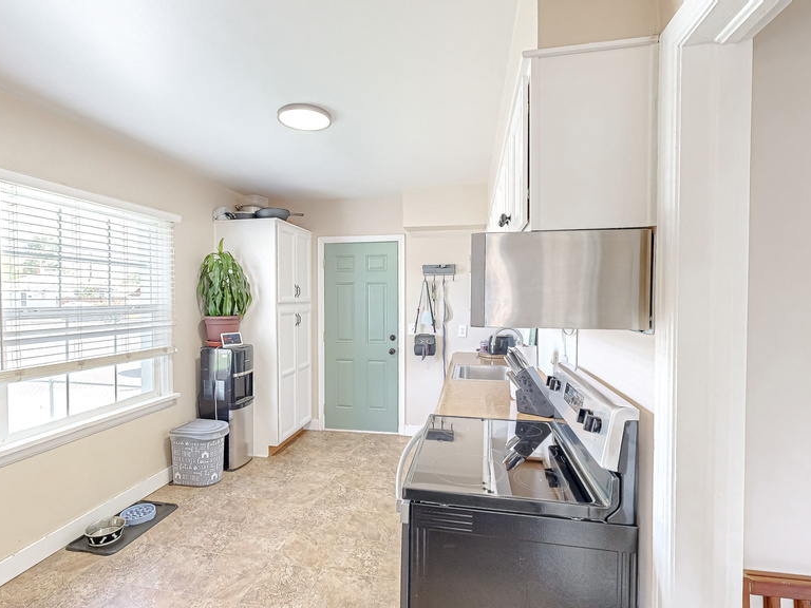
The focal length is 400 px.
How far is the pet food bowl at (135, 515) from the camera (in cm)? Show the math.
Edges: (119, 516), (154, 505)
Physical span ≈ 23.3 cm
Span in the image = √((154 − 119)² + (516 − 505)²) = 37 px
Distance = focal length × physical span / span in the image = 400 × 23.3 / 37 = 251.9 cm
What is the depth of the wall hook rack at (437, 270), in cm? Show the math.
Edges: (422, 269), (456, 269)
Physical span ≈ 34.5 cm
Span in the image = 456 − 422 = 34 px
Distance = focal length × physical span / span in the image = 400 × 34.5 / 34 = 405.9 cm
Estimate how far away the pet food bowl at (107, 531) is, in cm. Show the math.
Edges: (85, 538), (126, 521)
Physical span ≈ 25.5 cm
Span in the image = √((126 − 85)² + (538 − 521)²) = 44 px
Distance = focal length × physical span / span in the image = 400 × 25.5 / 44 = 231.8 cm
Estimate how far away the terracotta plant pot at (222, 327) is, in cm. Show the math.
Edges: (203, 321), (241, 321)
Physical span ≈ 31.4 cm
Span in the image = 241 − 203 = 38 px
Distance = focal length × physical span / span in the image = 400 × 31.4 / 38 = 330.5 cm
